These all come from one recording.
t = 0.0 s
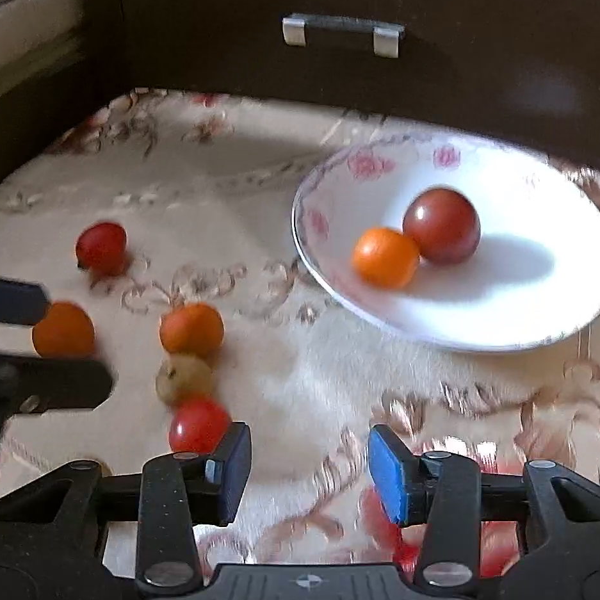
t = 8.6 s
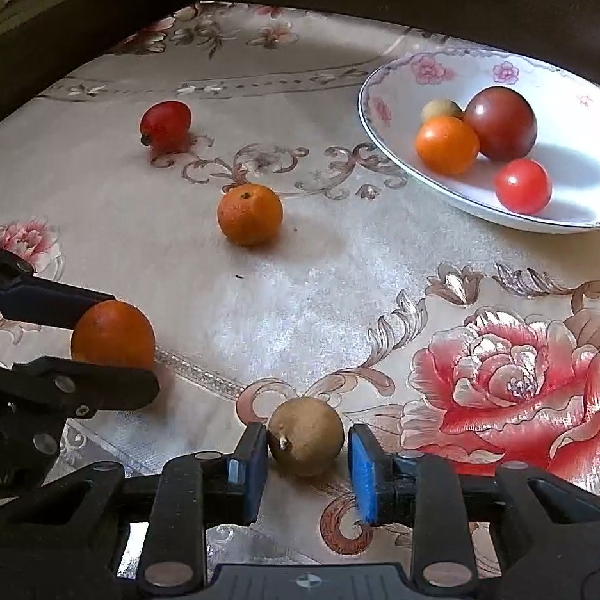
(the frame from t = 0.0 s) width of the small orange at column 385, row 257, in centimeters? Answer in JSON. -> {"result_cm": 3.4}
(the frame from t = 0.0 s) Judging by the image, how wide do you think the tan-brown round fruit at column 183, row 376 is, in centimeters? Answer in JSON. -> {"result_cm": 2.7}
